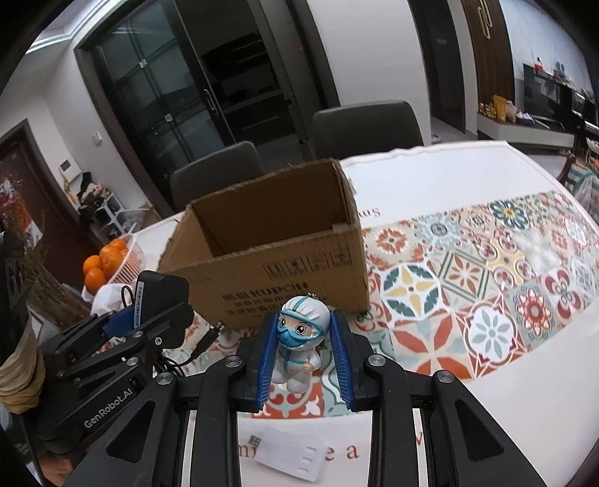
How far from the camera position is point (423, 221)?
369 millimetres

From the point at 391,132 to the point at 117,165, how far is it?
6.125 ft

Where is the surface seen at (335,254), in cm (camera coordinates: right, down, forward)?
(2.9, -0.3, 20.7)

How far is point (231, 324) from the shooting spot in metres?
0.316

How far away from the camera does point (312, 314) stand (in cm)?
9.8

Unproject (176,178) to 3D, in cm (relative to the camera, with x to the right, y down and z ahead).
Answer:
(-45.7, -28.7, 70.9)

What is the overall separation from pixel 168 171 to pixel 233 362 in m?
1.895

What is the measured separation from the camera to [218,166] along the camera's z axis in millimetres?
682

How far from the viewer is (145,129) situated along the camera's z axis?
3.939 feet

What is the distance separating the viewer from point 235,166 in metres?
0.675

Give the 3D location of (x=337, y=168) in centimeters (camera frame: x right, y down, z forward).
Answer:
(4.3, -11.4, 27.5)

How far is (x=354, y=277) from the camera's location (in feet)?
0.769

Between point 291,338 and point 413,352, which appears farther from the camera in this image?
point 413,352

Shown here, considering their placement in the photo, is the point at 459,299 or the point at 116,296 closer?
the point at 459,299

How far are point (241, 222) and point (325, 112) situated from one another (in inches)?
22.68

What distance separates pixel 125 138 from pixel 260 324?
1829mm

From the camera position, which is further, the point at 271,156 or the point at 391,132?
the point at 271,156

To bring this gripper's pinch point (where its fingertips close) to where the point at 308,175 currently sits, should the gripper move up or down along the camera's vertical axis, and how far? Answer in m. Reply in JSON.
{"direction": "up", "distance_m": 0.149}

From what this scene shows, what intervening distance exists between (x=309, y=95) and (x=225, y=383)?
1.645 metres

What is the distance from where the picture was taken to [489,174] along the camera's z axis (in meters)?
0.399

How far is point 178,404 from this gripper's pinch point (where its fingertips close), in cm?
8.5

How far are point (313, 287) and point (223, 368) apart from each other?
0.177m

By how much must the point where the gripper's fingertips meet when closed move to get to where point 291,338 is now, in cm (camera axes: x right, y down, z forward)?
(-0.6, -0.1, -3.3)

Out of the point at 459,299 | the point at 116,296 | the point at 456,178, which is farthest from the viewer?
the point at 456,178

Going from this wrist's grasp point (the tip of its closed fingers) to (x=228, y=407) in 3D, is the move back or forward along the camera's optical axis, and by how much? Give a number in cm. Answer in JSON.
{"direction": "back", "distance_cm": 7.5}

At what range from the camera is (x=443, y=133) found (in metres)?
2.156

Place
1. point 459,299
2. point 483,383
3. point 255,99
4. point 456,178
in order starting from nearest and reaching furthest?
point 483,383, point 459,299, point 456,178, point 255,99
